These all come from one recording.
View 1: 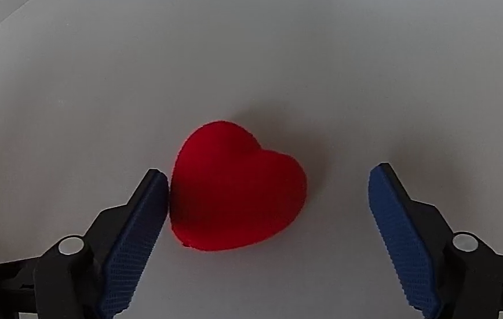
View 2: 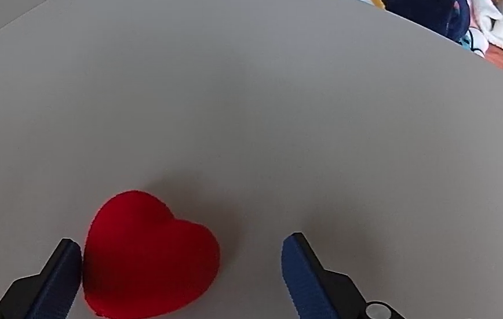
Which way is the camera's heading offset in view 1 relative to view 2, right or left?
left
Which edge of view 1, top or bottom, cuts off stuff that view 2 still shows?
top
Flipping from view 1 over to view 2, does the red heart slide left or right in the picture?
left
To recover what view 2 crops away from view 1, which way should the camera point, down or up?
down
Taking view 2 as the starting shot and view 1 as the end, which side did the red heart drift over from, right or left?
left
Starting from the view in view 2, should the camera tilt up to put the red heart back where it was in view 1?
no
